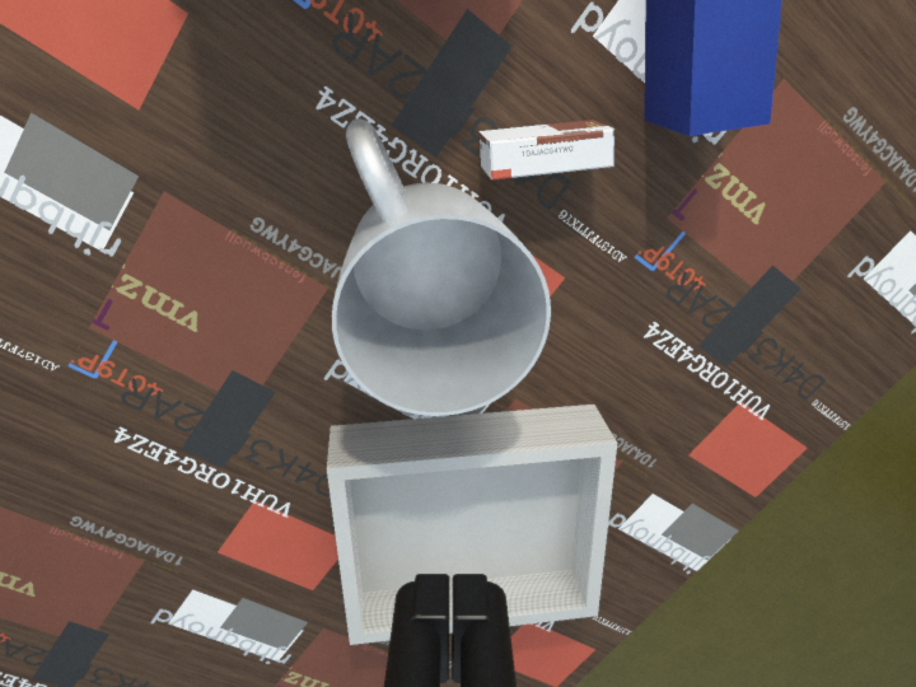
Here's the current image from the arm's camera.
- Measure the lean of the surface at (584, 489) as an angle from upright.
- About 1°
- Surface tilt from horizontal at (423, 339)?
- About 85°
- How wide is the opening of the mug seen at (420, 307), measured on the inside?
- About 0.077 metres
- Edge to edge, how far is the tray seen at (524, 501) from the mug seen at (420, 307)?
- About 0.049 metres
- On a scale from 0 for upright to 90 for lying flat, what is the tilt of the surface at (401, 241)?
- About 90°
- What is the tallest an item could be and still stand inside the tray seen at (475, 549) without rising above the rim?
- About 0.029 metres
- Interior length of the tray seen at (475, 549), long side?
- About 0.126 metres
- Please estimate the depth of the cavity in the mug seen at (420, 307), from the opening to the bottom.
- About 0.067 metres
